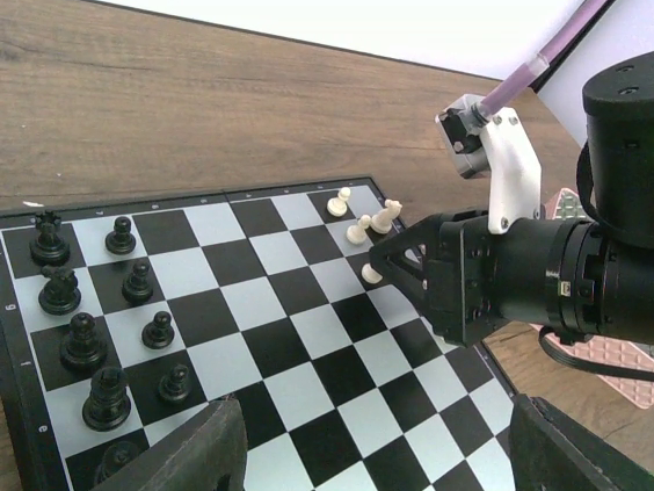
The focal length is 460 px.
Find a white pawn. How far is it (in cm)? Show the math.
Location: (336, 204)
Endpoints: (330, 213), (350, 193)
Span in pixels = √((350 - 330)² + (213 - 193)²) = 28 px
Real span ≈ 2.3 cm
Distance = focal length × real span / span in pixels = 460 × 2.3 / 28 = 37.8 cm
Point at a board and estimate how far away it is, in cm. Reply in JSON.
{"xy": [377, 421], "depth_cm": 27.0}
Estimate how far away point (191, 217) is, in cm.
29.6
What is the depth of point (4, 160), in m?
0.278
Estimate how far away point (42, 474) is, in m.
0.187
